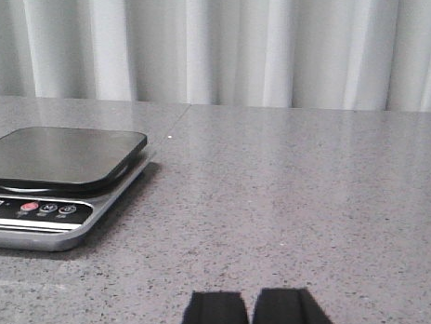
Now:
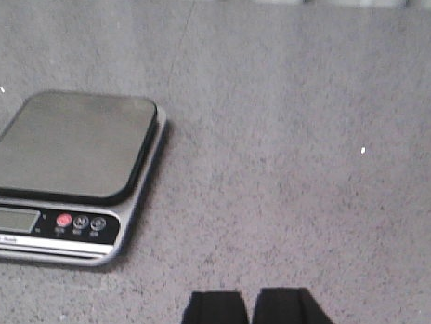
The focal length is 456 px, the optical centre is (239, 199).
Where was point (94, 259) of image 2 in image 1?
[56, 233]
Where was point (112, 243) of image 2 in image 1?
[81, 222]
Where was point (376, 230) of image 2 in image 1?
[383, 233]
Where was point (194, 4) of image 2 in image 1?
[190, 106]
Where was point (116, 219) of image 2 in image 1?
[89, 206]
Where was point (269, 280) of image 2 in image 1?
[263, 268]
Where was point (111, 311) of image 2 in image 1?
[67, 290]
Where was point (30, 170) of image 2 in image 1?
[2, 167]
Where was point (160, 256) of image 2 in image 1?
[134, 249]
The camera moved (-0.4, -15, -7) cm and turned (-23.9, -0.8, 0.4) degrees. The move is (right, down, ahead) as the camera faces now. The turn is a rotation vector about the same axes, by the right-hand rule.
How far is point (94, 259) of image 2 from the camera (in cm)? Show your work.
Same point in image 1: (56, 233)
Lens distortion: small
With the camera's turn undone = (56, 233) rotated by (23.9, 0.8, -0.4) degrees = (53, 38)
Shift in y = 38 - 259 = -221 px
Pixels from centre = 38 - 199 = -161 px
Depth = (focal length · move down - pixels from centre · move ahead) / shift = (456 · (-15) - (-161) · (-7)) / (-221) = (-6840 - 1127) / (-221) = -7967 / (-221) = 36.0 cm
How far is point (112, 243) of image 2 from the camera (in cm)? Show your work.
Same point in image 1: (81, 222)
Lens distortion: small
With the camera's turn undone = (81, 222) rotated by (23.9, 0.8, -0.4) degrees = (77, 25)
Shift in y = 25 - 243 = -218 px
Pixels from centre = 25 - 199 = -174 px
Depth = (focal length · move down - pixels from centre · move ahead) / shift = (456 · (-15) - (-174) · (-7)) / (-218) = (-6840 - 1218) / (-218) = -8058 / (-218) = 37.0 cm
